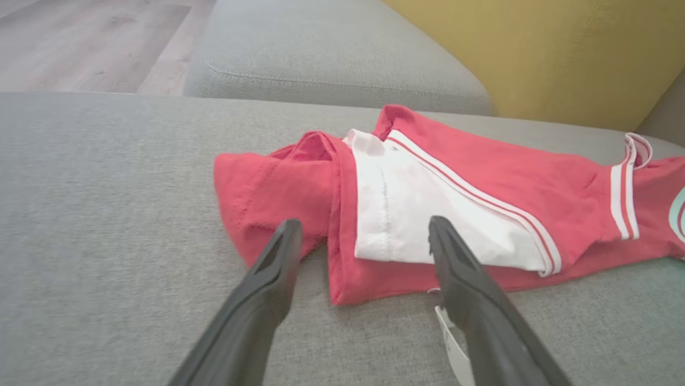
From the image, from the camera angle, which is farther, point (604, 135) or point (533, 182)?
point (604, 135)

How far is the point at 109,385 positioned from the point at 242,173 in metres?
0.104

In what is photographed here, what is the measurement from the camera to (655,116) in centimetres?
62.4

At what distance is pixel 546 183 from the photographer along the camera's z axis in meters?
0.235

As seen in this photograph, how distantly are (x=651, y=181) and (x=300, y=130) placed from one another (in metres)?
0.301

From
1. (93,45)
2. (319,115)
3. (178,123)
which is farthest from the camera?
(93,45)

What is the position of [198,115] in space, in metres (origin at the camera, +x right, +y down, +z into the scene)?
(-0.131, -0.070, 0.302)

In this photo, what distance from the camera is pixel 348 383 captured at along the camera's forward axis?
0.138 metres

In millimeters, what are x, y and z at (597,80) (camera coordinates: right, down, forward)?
(451, -200, 535)

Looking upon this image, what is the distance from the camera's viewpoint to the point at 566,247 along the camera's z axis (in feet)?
0.626

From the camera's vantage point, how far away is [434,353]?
151 mm

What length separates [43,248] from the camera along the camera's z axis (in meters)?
0.169

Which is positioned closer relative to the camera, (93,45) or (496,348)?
(496,348)

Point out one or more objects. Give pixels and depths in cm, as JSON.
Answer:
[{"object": "yellow cushion", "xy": [535, 26], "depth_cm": 57.2}, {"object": "wood floor", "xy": [41, 26], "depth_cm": 139.4}]

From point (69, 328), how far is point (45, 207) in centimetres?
8.9

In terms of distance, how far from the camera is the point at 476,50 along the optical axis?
2.402 ft

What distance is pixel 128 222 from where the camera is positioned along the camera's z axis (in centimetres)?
18.8

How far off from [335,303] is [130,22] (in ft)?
6.468
